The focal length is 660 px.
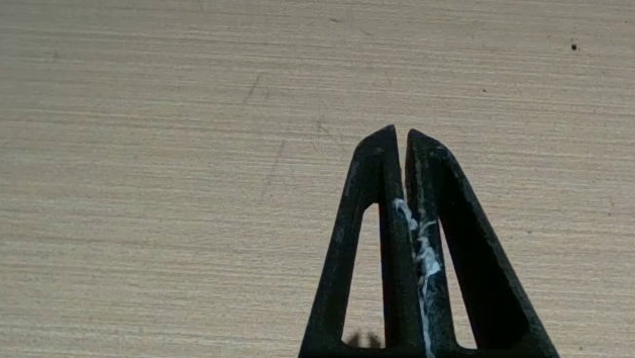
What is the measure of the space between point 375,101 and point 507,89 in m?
0.08

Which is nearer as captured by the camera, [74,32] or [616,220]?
[616,220]

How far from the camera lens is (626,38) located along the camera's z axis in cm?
40.3

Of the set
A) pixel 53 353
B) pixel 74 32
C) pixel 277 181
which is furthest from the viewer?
pixel 74 32

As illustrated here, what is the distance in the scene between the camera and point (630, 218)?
310 millimetres

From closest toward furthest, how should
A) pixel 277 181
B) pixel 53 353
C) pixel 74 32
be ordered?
pixel 53 353 < pixel 277 181 < pixel 74 32

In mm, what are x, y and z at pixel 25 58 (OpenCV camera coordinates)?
(-168, -69, 381)

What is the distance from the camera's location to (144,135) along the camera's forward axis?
342 millimetres

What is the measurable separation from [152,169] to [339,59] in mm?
129

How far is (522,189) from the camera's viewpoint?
1.049 ft

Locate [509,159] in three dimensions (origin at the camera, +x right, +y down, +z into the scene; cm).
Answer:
(9.9, -1.0, 33.3)

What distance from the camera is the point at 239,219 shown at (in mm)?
306

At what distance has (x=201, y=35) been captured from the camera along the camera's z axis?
398mm

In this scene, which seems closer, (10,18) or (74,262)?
(74,262)

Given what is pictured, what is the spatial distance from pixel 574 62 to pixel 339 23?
0.14 m

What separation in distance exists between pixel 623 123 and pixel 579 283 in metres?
0.12

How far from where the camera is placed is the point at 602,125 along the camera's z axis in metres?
0.35

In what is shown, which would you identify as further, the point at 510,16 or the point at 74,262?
the point at 510,16

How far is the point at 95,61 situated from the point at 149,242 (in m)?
0.14

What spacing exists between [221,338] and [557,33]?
0.928 feet

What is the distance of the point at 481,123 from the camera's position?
1.153 ft

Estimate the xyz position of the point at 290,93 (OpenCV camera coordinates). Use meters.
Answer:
(-0.015, -0.047, 0.365)

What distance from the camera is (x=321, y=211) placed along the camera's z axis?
1.014 feet
